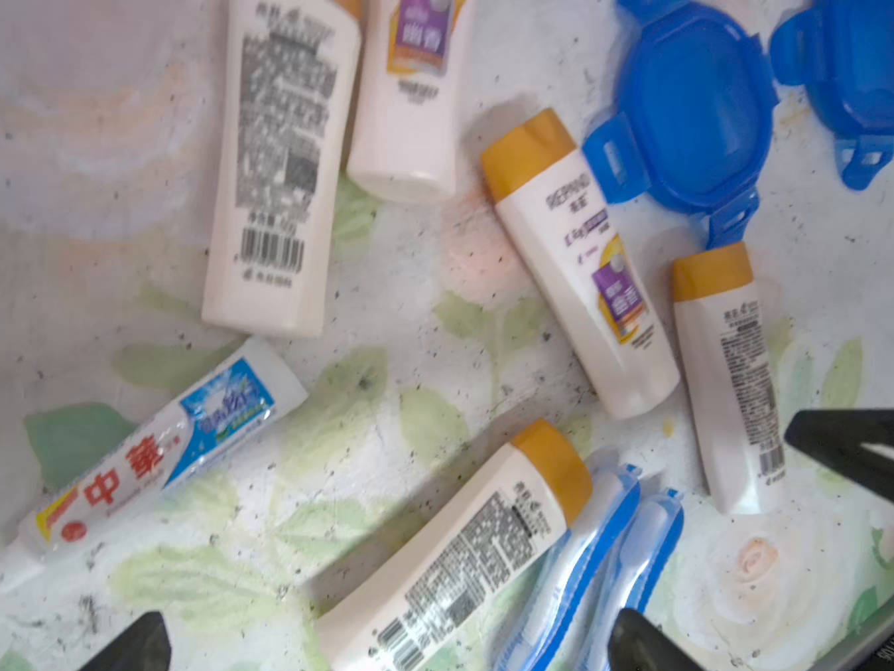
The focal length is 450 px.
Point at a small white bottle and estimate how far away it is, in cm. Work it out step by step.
Pixel: (508, 516)
Opposite edges: (422, 530), (488, 600)
Apparent size = √((488 - 422)² + (600 - 530)²) = 96 px
Real size ≈ 3.6 cm
Depth = focal length × real size / apparent size = 450 × 3.6 / 96 = 16.9 cm
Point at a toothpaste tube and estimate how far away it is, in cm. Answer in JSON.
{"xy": [251, 391], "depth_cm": 15.4}
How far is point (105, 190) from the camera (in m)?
0.147
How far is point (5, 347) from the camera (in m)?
0.140
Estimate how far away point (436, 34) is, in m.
0.151
